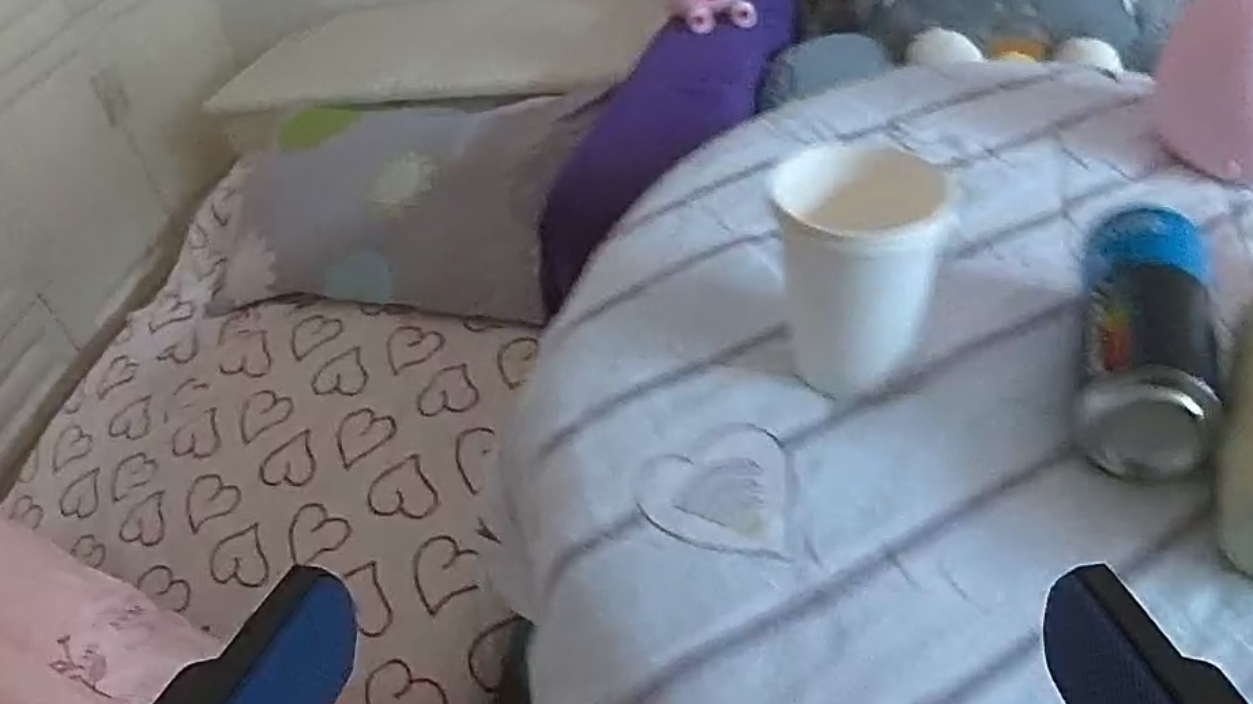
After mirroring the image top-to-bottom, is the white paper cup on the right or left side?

right

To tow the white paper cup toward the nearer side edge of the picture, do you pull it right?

yes

